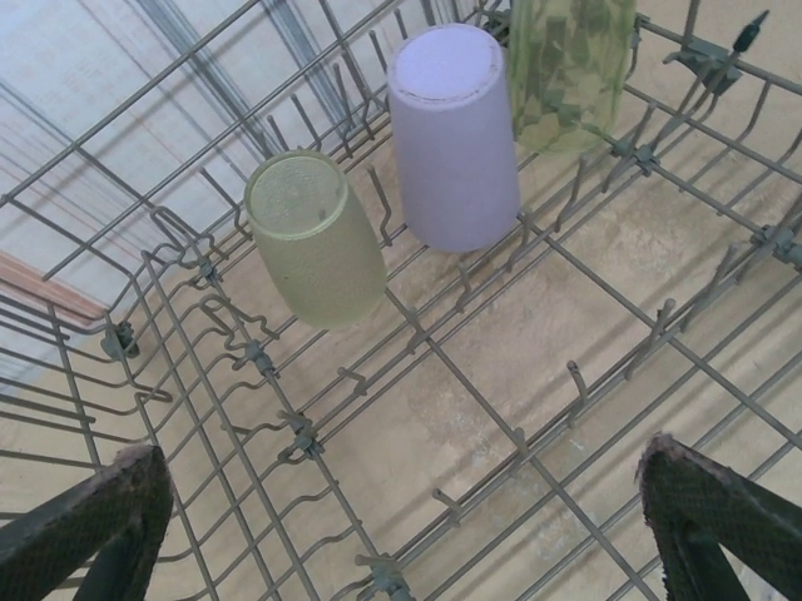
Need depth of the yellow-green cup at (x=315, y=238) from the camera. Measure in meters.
0.259 meters
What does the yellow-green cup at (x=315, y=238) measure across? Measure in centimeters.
6.5 centimeters
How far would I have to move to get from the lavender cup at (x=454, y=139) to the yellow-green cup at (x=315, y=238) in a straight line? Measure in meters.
0.090 meters
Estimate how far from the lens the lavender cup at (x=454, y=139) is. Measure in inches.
10.2 inches
